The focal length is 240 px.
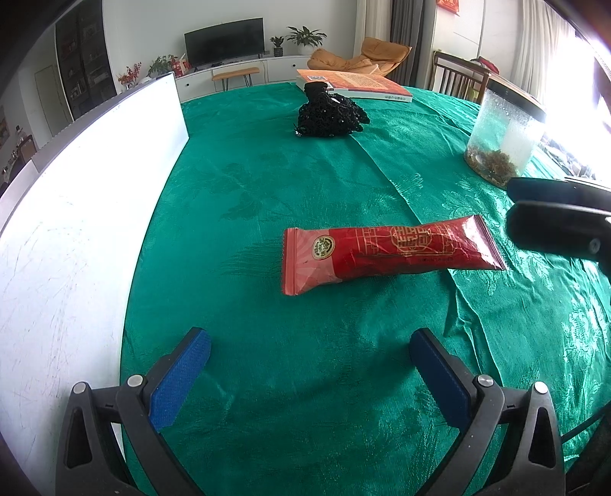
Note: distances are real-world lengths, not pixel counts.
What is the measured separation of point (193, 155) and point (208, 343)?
8.45 inches

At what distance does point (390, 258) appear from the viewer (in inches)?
4.44

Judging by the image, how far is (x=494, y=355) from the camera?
0.339 ft

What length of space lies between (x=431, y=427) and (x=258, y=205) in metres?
0.184

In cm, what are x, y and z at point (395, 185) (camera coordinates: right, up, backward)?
(7.5, 6.7, -18.8)

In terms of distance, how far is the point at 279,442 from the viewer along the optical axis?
8.6 cm

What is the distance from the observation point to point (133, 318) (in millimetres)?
118

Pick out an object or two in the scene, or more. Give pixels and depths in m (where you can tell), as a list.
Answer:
- red packet (386, 254): 0.113 m
- television (224, 41)
- green tablecloth (306, 183): 0.188 m

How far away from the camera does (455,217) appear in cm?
16.8

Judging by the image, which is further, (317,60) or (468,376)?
(317,60)

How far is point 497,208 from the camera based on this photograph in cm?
17.8

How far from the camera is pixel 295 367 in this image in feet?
0.353

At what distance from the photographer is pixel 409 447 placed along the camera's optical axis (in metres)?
0.081

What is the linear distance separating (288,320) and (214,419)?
2.63 inches

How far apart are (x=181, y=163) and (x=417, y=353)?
273mm

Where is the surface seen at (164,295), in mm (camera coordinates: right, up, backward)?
(-91, -21, -128)

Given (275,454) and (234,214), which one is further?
(234,214)

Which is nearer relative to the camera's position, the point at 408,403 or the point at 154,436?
the point at 154,436
